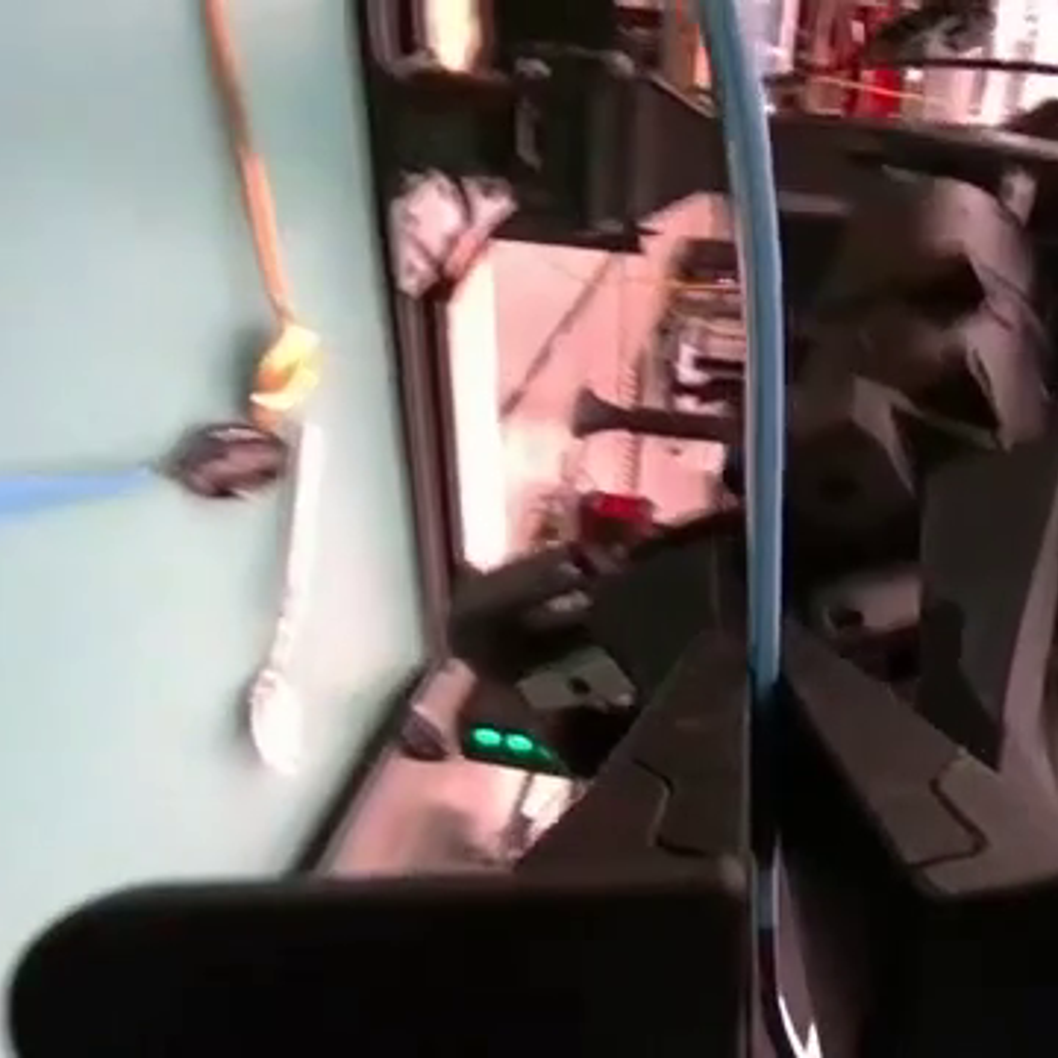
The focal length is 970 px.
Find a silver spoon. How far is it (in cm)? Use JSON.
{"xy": [277, 709], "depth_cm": 49.6}
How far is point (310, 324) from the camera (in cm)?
47.6
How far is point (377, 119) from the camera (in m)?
0.496
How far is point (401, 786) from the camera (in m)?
0.647
